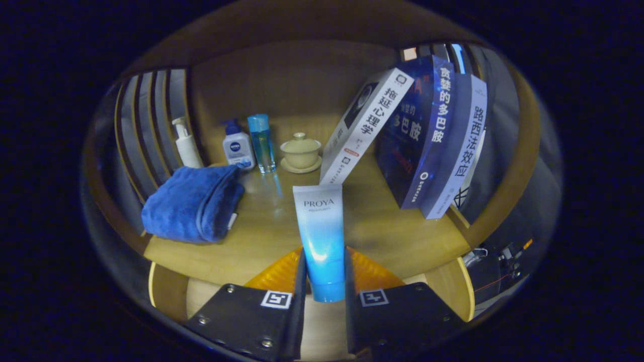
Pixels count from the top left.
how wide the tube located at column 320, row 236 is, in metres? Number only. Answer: 0.033
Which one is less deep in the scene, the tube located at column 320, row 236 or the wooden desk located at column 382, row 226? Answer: tube
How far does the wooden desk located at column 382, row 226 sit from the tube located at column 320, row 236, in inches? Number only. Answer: 4.9
